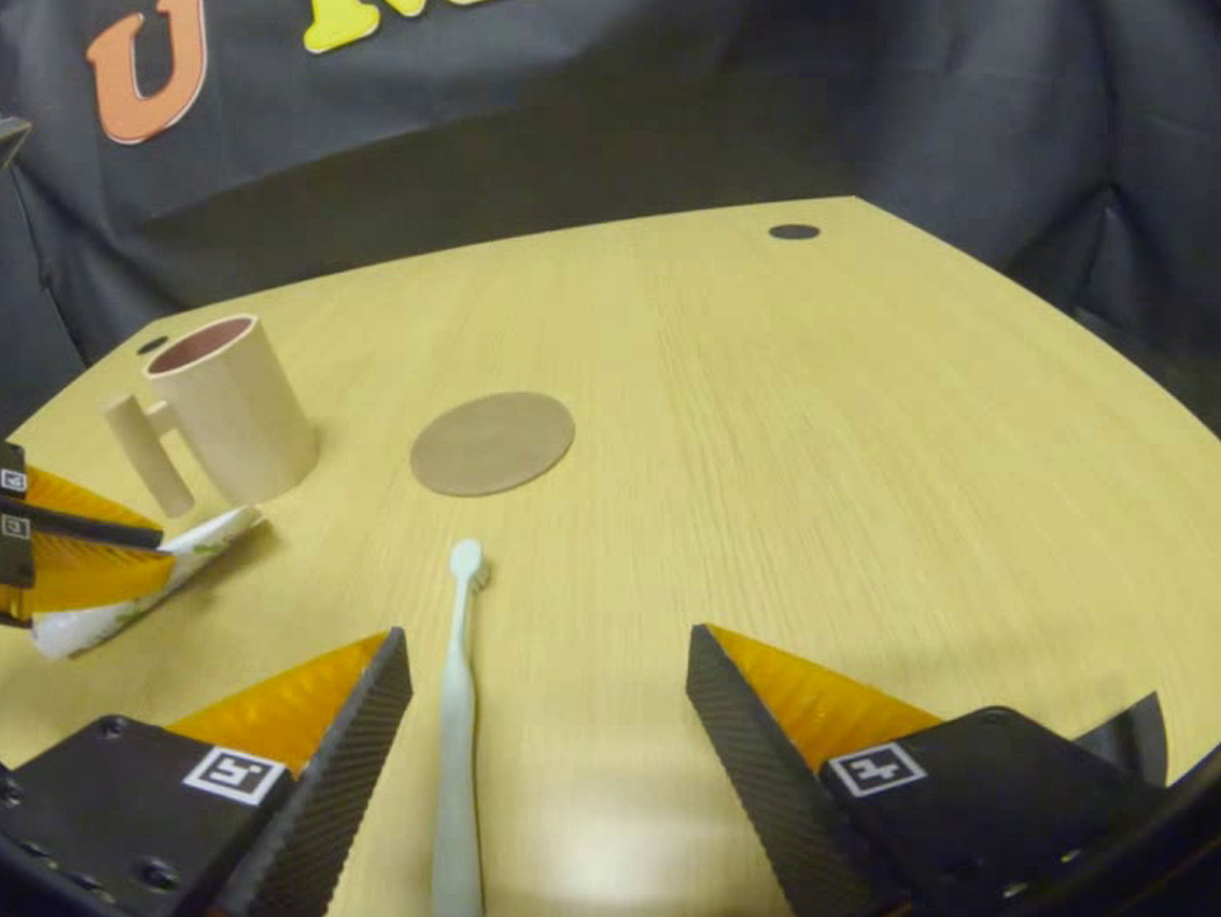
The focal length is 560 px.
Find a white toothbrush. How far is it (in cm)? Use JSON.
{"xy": [454, 771], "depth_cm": 13.2}
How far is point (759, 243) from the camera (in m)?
0.50
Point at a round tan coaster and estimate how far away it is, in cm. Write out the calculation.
Location: (495, 440)
Endpoints: (412, 467), (572, 421)
Size in the image = √((572 - 412)² + (467 - 421)²) = 166 px
True size ≈ 9.0 cm
Depth = focal length × true size / size in the image = 560 × 9.0 / 166 = 30.4 cm
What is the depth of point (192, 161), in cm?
63.4
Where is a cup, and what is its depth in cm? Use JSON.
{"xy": [229, 405], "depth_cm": 25.4}
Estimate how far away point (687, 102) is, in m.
0.55
